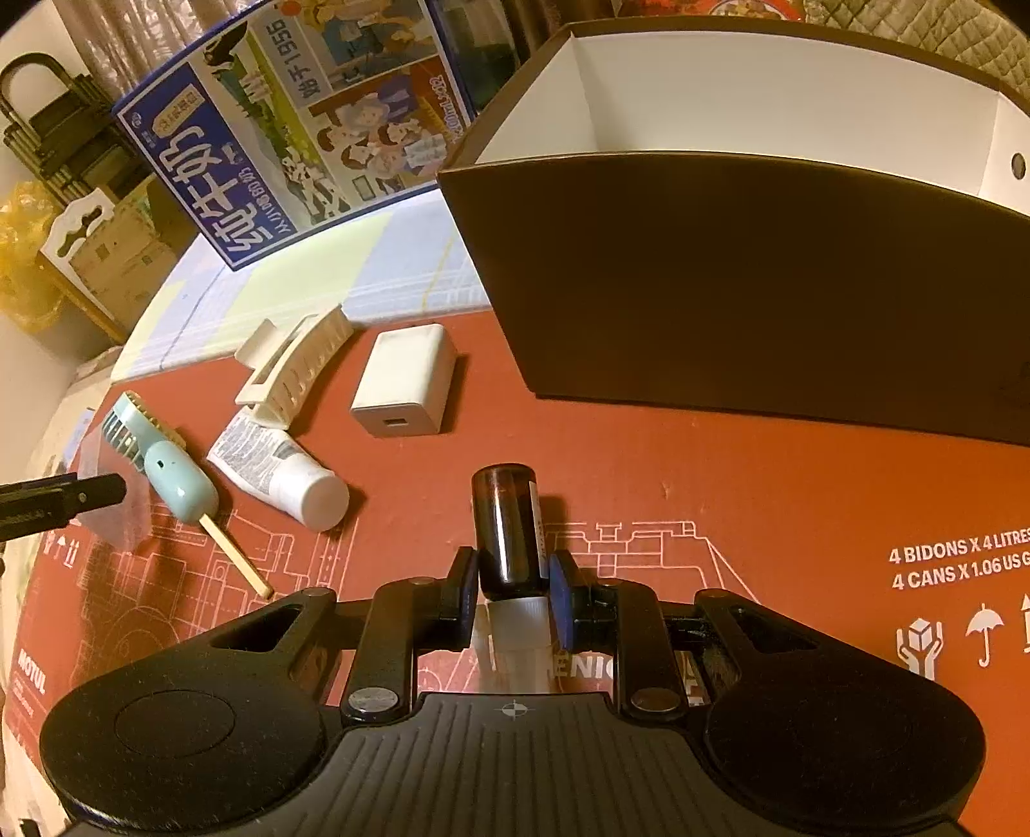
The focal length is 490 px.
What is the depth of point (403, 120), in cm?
30.7
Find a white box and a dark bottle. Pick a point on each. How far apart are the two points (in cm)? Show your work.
White box: pixel (405, 382), depth ~ 22.1 cm
Dark bottle: pixel (506, 504), depth ~ 14.2 cm
Difference across the image ~ 6.7 cm
Depth difference = 22.1 - 14.2 = 7.9 cm
Total distance = sqrt(difference across the image**2 + depth difference**2) = sqrt(6.7**2 + 7.9**2) = 10.4 cm
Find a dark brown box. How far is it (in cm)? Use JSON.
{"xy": [713, 213], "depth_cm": 11.4}
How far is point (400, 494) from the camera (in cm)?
22.0
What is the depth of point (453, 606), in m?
0.096
